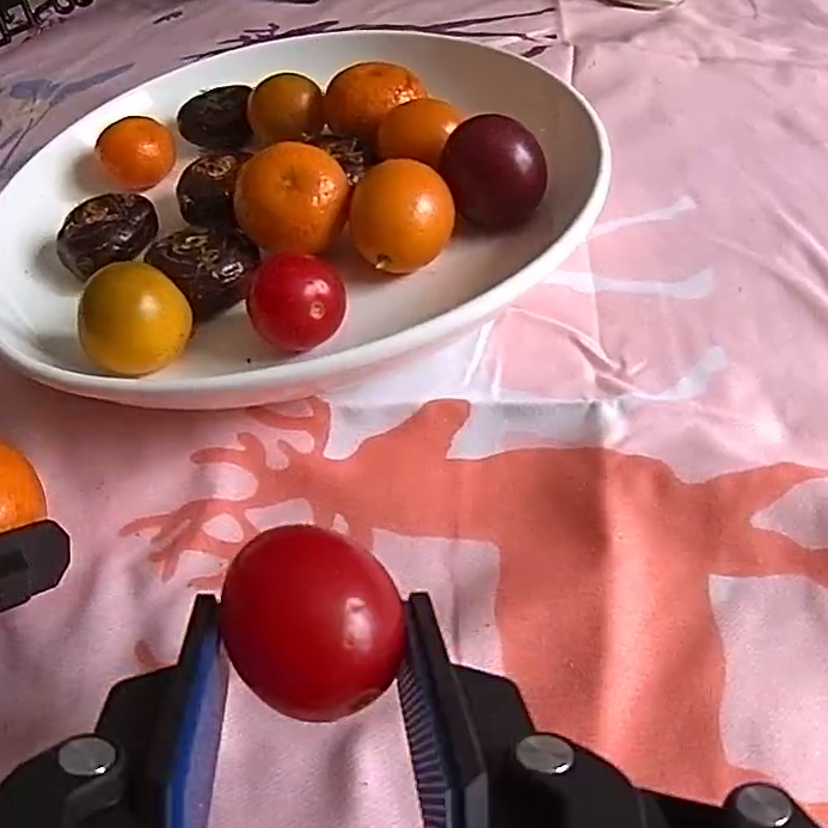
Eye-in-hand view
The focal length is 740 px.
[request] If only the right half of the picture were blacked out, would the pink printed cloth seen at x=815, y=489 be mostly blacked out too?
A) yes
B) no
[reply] A) yes
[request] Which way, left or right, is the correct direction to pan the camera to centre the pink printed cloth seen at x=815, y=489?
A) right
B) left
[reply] A) right
